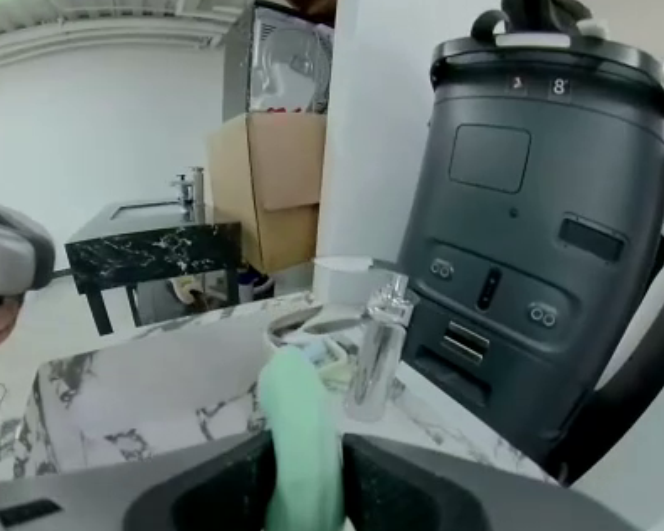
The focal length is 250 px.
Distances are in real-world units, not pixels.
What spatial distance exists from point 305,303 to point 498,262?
38.1 centimetres

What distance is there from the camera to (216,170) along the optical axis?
0.91 m

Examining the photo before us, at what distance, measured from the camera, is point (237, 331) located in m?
0.35

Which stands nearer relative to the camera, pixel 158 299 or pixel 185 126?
pixel 158 299

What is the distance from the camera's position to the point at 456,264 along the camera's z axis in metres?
0.53

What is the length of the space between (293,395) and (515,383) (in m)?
0.55

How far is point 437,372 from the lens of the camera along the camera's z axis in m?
0.58

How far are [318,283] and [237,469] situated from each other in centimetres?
76.0

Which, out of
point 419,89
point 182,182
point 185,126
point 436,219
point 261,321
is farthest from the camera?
point 185,126

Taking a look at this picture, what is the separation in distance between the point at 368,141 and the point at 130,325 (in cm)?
191.2

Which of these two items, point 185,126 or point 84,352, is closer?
point 84,352

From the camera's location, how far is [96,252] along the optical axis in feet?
1.70

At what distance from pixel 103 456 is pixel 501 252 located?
766 mm

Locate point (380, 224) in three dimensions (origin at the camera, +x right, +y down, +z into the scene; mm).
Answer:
(157, -135, 825)

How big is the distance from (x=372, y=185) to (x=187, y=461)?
769 mm

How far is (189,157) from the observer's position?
195.7 cm

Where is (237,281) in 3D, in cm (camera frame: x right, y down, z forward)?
(-32.0, 4.9, 83.0)

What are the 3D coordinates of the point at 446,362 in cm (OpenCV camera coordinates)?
(28.4, 22.8, 56.3)

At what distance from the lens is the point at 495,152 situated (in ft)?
1.44

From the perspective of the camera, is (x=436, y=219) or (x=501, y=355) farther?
(x=436, y=219)

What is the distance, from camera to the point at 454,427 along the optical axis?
21.4cm

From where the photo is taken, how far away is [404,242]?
0.68 meters

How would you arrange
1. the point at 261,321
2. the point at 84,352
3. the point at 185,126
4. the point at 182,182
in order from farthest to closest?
the point at 185,126, the point at 182,182, the point at 261,321, the point at 84,352
